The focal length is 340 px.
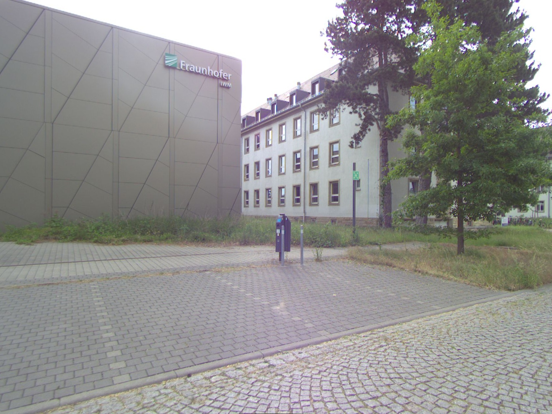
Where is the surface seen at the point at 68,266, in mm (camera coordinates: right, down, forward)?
(-5061, 1402, 8274)

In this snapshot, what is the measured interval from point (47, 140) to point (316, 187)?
2258 cm

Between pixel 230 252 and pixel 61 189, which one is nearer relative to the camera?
pixel 230 252

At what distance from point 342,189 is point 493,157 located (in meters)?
19.6

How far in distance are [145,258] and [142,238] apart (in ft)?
14.4

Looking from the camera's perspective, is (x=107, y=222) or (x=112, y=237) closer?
(x=112, y=237)

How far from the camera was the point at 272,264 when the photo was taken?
9.36m

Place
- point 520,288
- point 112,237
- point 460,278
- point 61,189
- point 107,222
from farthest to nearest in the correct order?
point 61,189, point 107,222, point 112,237, point 460,278, point 520,288

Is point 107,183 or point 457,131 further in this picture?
point 107,183

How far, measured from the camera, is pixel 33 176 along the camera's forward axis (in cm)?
1496

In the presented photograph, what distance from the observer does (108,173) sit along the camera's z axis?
16507mm

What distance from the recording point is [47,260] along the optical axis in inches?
350

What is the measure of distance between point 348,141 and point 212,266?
19.2m

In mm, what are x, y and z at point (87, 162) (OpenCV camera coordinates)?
(-8950, -2032, 16077)

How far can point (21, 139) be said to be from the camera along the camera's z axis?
48.4 ft

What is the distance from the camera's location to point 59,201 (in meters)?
15.5

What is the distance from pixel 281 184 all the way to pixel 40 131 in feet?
85.0

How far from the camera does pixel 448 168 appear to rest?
10.4 meters

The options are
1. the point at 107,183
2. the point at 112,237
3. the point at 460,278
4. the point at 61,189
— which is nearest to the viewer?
the point at 460,278

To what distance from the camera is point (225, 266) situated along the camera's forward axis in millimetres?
8757

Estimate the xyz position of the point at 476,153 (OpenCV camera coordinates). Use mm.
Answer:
(6094, -1561, 10365)

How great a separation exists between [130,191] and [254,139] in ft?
93.1

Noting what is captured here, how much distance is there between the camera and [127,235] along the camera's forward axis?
1382 cm
